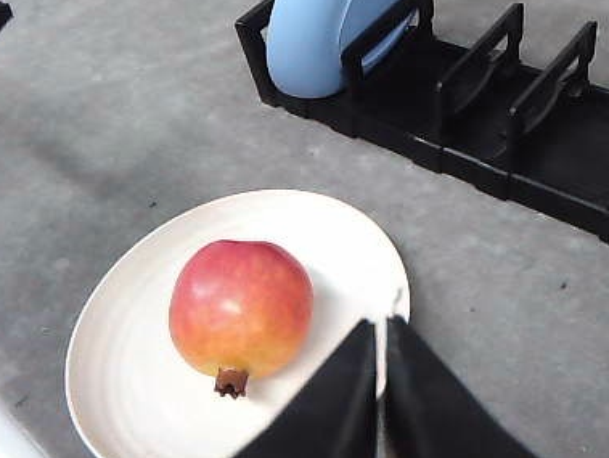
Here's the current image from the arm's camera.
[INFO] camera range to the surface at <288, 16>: 17.5 in.
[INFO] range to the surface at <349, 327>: 17.3 in.
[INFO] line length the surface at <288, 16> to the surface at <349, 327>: 7.6 in.
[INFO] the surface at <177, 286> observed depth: 16.1 in.
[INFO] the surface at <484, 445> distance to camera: 3.2 in.
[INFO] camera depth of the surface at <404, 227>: 19.0 in.
